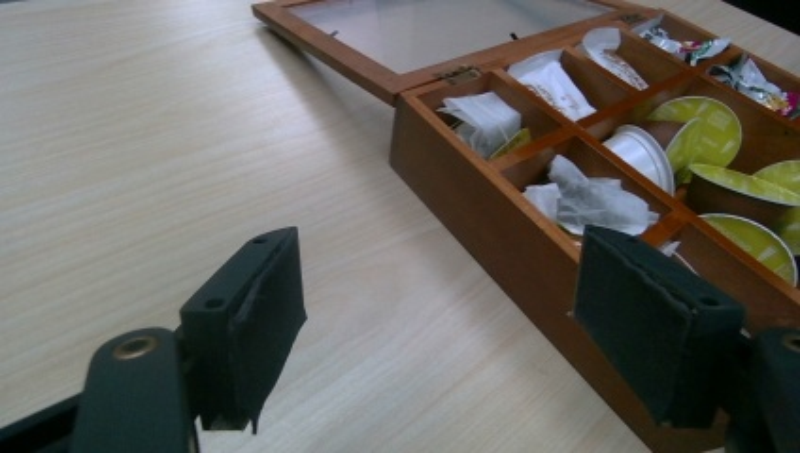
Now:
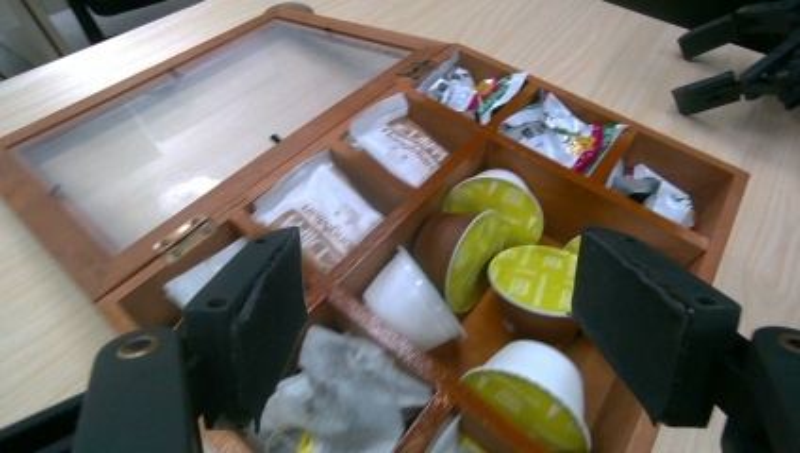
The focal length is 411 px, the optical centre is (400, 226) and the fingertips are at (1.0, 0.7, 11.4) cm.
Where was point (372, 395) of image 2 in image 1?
[619, 199]
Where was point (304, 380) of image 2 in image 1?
[554, 185]
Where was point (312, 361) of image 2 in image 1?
[561, 173]
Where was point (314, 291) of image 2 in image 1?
[565, 128]
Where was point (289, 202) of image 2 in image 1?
[528, 79]
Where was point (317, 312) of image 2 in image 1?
[562, 147]
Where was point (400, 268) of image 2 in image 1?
[628, 137]
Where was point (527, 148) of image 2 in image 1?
[733, 89]
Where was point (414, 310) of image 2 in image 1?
[642, 164]
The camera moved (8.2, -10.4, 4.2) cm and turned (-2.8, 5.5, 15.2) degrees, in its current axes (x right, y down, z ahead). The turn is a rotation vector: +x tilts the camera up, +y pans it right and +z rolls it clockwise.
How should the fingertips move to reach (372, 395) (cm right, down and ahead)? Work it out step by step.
In image 1: (619, 199)
Lens distortion: small
Without the rotation = (619, 199) rotated by (2.8, -5.5, -15.2) degrees = (556, 131)
Parallax in y = 131 - 395 = -264 px
Pixels from centre = 131 - 226 = -95 px
Depth = (focal length * move down - pixels from centre * move ahead) / parallax = (411 * (-10.4) - (-95) * 4.2) / (-264) = (-4274.4 - (-399)) / (-264) = -3875.4 / (-264) = 14.7 cm
Right of the camera = (x - centre x) * depth / focal length = (372 - 400) * 14.7 / 411 = -1.0 cm
Down from the camera = (y - centre y) * depth / focal length = (395 - 226) * 14.7 / 411 = 6.0 cm
Offset = (right, down, depth) - fingertips = (-1.0, 6.0, 14.7) - (1.0, 0.7, 11.4) = (-2.0, 5.3, 3.3) cm
If I closed now, would that point be between the fingertips? no
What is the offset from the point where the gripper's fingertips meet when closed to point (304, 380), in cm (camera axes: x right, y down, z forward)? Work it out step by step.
In image 1: (554, 185)
Lens distortion: small
Without the rotation = (554, 185) rotated by (2.8, -5.5, -15.2) degrees = (494, 133)
Parallax in y = 133 - 380 = -247 px
Pixels from centre = 133 - 226 = -93 px
Depth = (focal length * move down - pixels from centre * move ahead) / parallax = (411 * (-10.4) - (-93) * 4.2) / (-247) = (-4274.4 - (-390.6)) / (-247) = -3883.8 / (-247) = 15.7 cm
Right of the camera = (x - centre x) * depth / focal length = (304 - 400) * 15.7 / 411 = -3.7 cm
Down from the camera = (y - centre y) * depth / focal length = (380 - 226) * 15.7 / 411 = 5.9 cm
Offset = (right, down, depth) - fingertips = (-3.7, 5.9, 15.7) - (1.0, 0.7, 11.4) = (-4.7, 5.2, 4.3) cm
If I closed now, would that point be between the fingertips? no
